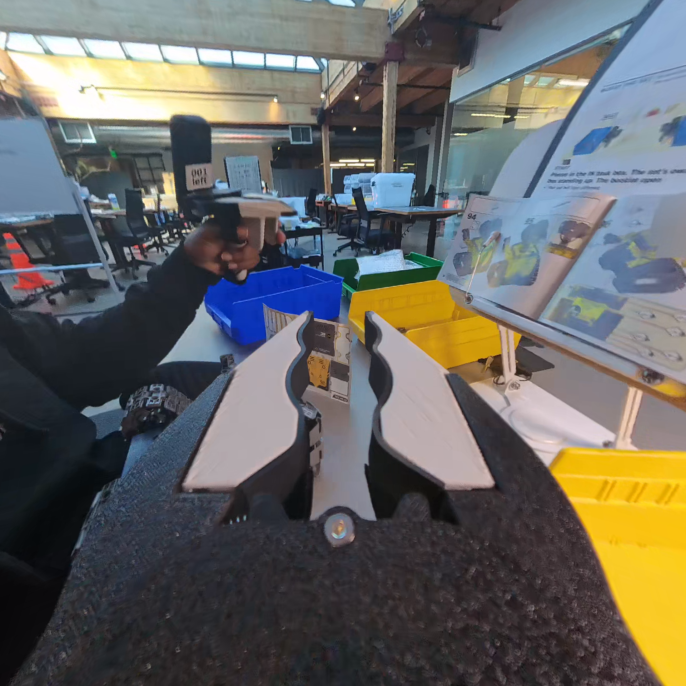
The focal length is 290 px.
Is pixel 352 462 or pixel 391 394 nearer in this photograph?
pixel 391 394

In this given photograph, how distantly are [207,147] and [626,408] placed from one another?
0.546 m

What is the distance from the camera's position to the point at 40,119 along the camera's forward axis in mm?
2007

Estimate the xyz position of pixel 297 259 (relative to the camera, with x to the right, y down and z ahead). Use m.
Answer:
(-0.432, -0.797, 2.751)

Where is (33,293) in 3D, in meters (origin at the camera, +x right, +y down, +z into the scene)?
(-3.749, -0.603, 3.481)

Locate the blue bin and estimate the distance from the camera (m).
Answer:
(274, 297), 0.615 m

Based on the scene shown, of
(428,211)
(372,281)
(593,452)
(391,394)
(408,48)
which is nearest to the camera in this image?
(391,394)

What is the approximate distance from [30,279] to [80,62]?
4397mm

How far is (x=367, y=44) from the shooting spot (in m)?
4.326

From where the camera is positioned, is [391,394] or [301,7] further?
[301,7]

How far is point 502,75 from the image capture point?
165.49 inches

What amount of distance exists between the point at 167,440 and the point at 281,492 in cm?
3.1

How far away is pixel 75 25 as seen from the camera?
3396mm

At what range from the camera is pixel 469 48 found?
464.5 cm

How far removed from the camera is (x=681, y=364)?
19.9 cm

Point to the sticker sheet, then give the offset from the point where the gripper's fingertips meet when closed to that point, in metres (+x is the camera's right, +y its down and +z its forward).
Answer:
[326,352], offset (-0.026, 0.030, 0.301)

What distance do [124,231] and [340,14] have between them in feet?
14.148

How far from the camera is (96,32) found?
11.378 ft

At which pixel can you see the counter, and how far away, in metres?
[345,464], 0.347 metres

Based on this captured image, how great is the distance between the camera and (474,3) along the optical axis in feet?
13.430
